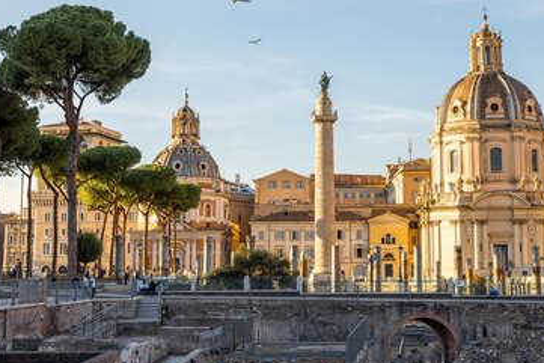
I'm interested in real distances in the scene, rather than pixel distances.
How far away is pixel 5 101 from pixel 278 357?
2504cm

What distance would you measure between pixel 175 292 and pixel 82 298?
895cm

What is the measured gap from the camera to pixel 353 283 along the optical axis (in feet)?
158

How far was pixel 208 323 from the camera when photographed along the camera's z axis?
121 feet

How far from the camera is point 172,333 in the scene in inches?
1216

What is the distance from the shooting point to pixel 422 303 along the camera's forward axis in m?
42.1

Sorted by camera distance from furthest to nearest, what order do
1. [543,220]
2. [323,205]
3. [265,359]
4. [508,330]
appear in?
[543,220] > [323,205] > [508,330] > [265,359]

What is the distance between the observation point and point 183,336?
29808 mm

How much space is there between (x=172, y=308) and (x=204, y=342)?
1349 centimetres

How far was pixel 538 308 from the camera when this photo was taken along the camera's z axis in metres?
41.7

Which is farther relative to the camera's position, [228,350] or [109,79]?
[109,79]

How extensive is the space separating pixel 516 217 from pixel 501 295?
33.6 metres

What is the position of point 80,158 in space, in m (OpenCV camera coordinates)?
(-14.15, -1.69, 66.84)

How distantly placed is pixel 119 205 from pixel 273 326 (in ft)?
126

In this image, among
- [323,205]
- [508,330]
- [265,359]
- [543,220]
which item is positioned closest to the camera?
[265,359]

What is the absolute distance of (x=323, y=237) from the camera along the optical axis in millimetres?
56970

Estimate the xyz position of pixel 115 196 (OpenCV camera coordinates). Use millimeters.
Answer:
(-11960, 1142, 68951)

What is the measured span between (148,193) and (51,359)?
55736 millimetres

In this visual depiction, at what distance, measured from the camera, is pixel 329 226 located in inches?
2243

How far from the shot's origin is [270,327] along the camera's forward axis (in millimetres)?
43287

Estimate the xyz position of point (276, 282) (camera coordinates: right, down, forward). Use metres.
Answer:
(0.25, 5.34, 47.45)

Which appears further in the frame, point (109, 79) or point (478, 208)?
point (478, 208)

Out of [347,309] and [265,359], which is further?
[347,309]
